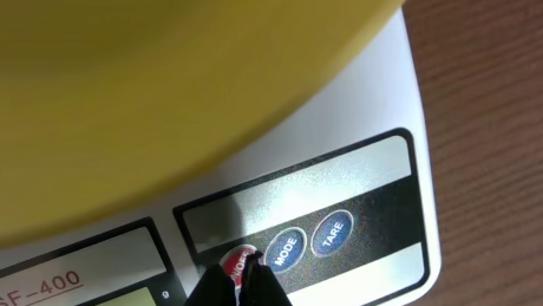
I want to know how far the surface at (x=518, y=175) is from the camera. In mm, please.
~148 mm

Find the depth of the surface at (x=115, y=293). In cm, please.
~9.9 cm

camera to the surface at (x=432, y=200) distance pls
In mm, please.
~118 mm

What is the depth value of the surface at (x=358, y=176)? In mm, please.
~109 mm

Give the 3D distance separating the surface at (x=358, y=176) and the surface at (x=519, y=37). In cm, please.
~8.2 cm

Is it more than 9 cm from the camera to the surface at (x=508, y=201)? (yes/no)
Yes

